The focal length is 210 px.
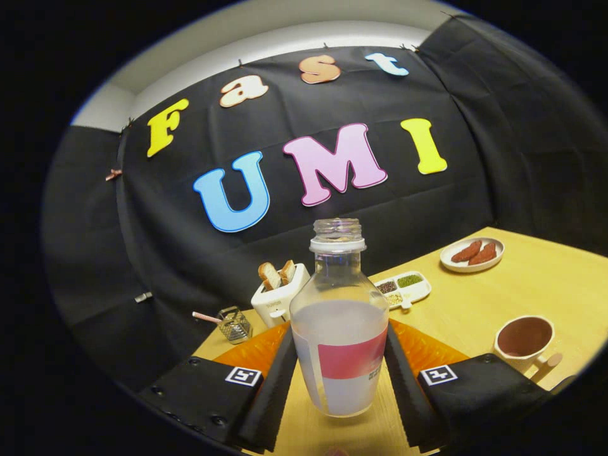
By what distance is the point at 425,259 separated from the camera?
64.3 cm

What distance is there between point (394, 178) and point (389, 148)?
15.2cm

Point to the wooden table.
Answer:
[522,285]

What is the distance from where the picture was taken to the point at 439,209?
757 mm

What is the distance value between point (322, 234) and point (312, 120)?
802 millimetres

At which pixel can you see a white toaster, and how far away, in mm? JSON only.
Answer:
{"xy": [278, 294], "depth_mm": 404}

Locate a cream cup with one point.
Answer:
(524, 341)

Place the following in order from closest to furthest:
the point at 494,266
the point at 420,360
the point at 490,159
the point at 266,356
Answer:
the point at 420,360 → the point at 266,356 → the point at 494,266 → the point at 490,159

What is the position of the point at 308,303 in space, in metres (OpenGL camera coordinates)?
(0.001, -0.047, -0.107)

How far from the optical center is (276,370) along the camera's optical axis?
0.261ft

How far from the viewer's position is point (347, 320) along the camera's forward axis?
0.313 feet

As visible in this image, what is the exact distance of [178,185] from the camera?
2.496 feet

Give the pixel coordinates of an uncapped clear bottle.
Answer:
[339,329]

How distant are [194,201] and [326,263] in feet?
2.678

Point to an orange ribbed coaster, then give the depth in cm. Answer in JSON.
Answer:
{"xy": [434, 348], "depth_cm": 7.9}

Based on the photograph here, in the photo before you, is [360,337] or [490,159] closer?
[360,337]

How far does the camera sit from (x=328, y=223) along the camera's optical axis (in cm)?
11.3

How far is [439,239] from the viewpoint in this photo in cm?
76.6

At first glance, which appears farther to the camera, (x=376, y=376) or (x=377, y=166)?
(x=377, y=166)

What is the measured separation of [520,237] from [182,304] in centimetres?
142.6

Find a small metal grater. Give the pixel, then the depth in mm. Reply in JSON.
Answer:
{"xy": [234, 324], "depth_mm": 508}

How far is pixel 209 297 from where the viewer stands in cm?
78.5

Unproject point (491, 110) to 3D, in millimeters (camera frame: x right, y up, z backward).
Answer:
(862, 707, -526)
